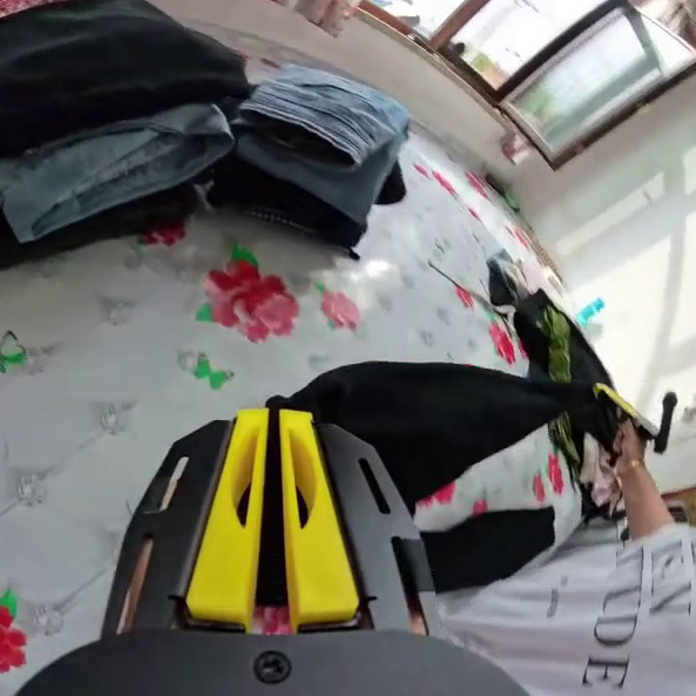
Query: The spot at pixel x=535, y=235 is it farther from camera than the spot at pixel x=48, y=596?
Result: Yes.
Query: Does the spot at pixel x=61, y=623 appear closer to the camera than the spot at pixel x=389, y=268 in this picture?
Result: Yes.
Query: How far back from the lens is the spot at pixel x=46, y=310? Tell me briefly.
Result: Somewhere near 32 cm.
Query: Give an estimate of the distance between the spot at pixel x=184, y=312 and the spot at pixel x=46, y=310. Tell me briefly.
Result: Roughly 20 cm in a straight line.
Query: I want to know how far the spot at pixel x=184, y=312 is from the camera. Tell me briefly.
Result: 44 cm from the camera.
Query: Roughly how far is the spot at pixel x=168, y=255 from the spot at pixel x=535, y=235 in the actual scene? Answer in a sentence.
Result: My estimate is 264 cm.
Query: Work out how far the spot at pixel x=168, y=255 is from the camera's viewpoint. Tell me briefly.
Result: About 47 cm.
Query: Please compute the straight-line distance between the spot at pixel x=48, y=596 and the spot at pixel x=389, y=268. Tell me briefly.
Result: About 88 cm apart.
